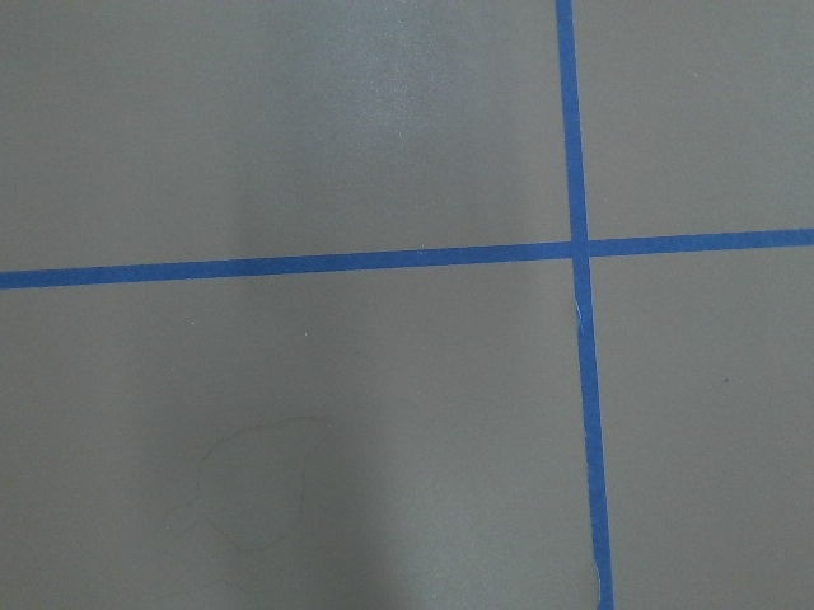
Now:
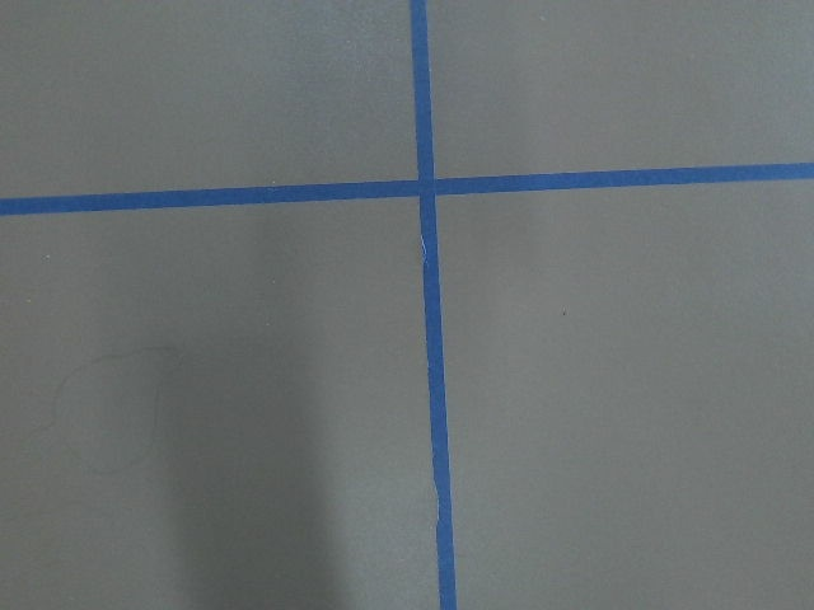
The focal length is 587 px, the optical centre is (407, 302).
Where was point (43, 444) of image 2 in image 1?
[186, 519]
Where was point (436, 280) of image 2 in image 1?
[592, 345]
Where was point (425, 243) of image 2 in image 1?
[579, 307]
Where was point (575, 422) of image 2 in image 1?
[740, 496]
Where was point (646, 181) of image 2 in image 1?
[806, 241]
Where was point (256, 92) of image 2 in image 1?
[404, 153]
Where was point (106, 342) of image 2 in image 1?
[252, 412]
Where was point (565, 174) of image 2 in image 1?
[722, 235]
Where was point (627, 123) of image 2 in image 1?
[784, 182]
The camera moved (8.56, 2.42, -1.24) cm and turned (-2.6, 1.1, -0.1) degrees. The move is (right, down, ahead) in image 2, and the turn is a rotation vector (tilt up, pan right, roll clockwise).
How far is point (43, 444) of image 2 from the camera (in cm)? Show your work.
Same point in image 1: (186, 519)
Lens distortion: small
Without the rotation = (186, 519) rotated by (2.6, -1.1, 0.1) degrees = (176, 490)
Parallax in x = 176 - 43 = 133 px
Pixels from centre = 176 - 407 = -231 px
Depth = (focal length * move right - pixels from centre * move ahead) / parallax = (587 * 8.56 - (-231) * (-1.24)) / 133 = (5024.72 - 286.44) / 133 = 4738.28 / 133 = 35.6 cm
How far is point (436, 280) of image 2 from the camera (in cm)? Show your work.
Same point in image 1: (592, 345)
Lens distortion: small
Without the rotation = (592, 345) rotated by (2.6, -1.1, 0.1) degrees = (579, 318)
Parallax in x = 579 - 436 = 143 px
Pixels from centre = 579 - 407 = 172 px
Depth = (focal length * move right - pixels from centre * move ahead) / parallax = (587 * 8.56 - 172 * (-1.24)) / 143 = (5024.72 - (-213.28)) / 143 = 5238 / 143 = 36.6 cm
